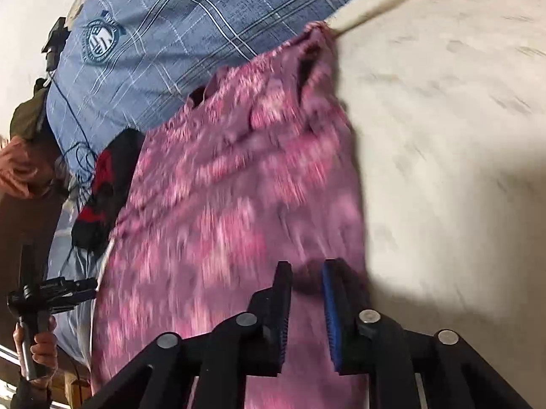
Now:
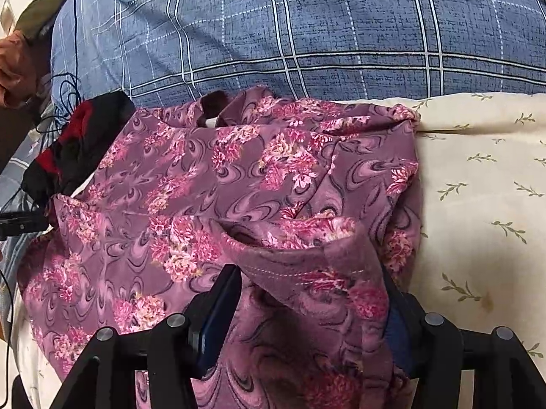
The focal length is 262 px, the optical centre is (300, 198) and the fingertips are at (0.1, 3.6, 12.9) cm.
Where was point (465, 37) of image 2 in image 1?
out of view
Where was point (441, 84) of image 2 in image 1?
out of view
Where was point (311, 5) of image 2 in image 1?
out of view
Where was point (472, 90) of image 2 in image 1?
out of view
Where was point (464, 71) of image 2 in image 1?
out of view
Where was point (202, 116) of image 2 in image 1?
[193, 105]
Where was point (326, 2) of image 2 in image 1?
out of view
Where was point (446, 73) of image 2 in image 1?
out of view
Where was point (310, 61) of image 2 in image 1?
[248, 34]
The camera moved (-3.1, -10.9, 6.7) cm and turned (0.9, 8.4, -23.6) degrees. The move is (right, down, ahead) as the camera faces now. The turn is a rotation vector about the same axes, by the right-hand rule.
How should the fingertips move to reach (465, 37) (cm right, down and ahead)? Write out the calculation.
In image 1: out of view, so can't triangulate
Estimated depth: about 18.3 cm
Right of the camera: about 16.3 cm
Down from the camera: about -15.9 cm
From the fingertips = (right, down, depth) - fingertips = (16.3, -15.9, 18.3) - (0.1, 3.6, 12.9) = (16.2, -19.5, 5.4) cm
If I closed now, would that point be between the fingertips? no
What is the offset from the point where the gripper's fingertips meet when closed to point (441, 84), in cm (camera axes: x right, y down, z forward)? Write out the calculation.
In image 1: out of view, so can't triangulate
Estimated depth: about 22.2 cm
Right of the camera: about 14.4 cm
Down from the camera: about -11.6 cm
From the fingertips = (right, down, depth) - fingertips = (14.4, -11.6, 22.2) - (0.1, 3.6, 12.9) = (14.3, -15.2, 9.3) cm
If I closed now, would that point be between the fingertips? no
